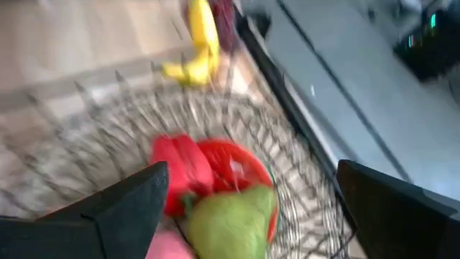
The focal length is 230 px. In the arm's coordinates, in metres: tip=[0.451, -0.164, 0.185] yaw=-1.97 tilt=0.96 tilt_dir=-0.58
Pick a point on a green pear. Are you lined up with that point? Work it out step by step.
Green pear: pixel (231, 216)
Going straight down, the gripper lands at: (214, 219)
Error right in the picture ≈ 0.013 m
Error up in the picture ≈ 0.003 m
Picture right, in the arm's axes = (cos(yaw), sin(yaw)) = (cos(-1.97), sin(-1.97)) = (-0.389, -0.921)
Picture up, in the arm's axes = (-sin(yaw), cos(yaw)) = (0.921, -0.389)
Move = error right · picture right + error up · picture up = 0.013 · (-0.389, -0.921) + 0.003 · (0.921, -0.389) = (-0.002, -0.013) m
Goal = tip + move = (0.451, -0.164) + (-0.002, -0.013) = (0.449, -0.177) m
Length of the move = √((-0.002)² + (-0.013)²) = 0.013 m
Lined up (within 0.02 m)? 0.013 < 0.02, so yes
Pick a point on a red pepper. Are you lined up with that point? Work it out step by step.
Red pepper: pixel (176, 150)
Going straight down, the gripper lands at: (214, 219)
Error right in the picture ≈ -0.041 m
Error up in the picture ≈ 0.063 m
Picture right, in the arm's axes = (cos(yaw), sin(yaw)) = (cos(-1.97), sin(-1.97)) = (-0.389, -0.921)
Picture up, in the arm's axes = (-sin(yaw), cos(yaw)) = (0.921, -0.389)
Move = error right · picture right + error up · picture up = -0.041 · (-0.389, -0.921) + 0.063 · (0.921, -0.389) = (0.074, 0.013) m
Goal = tip + move = (0.451, -0.164) + (0.074, 0.013) = (0.525, -0.151) m
Length of the move = √(0.074² + 0.013²) = 0.075 m
Lined up (within 0.02 m)? 0.075 ≥ 0.02, so no
